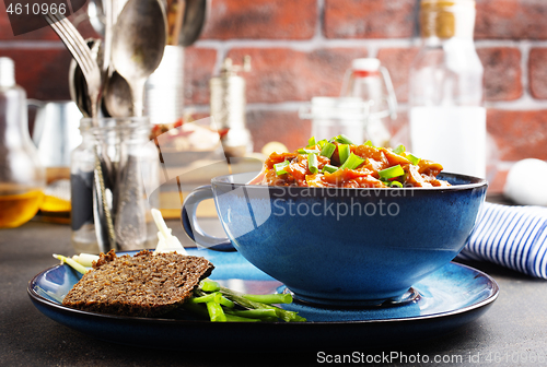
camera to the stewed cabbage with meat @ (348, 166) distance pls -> Roughly 50.1 centimetres.
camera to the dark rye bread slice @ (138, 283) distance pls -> Roughly 47.4 centimetres.
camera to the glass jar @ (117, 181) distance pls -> Roughly 68.2 centimetres.
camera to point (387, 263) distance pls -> Roughly 46.8 centimetres.
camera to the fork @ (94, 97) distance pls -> Roughly 66.6 centimetres.
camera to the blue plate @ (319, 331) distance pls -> Roughly 41.3 centimetres.
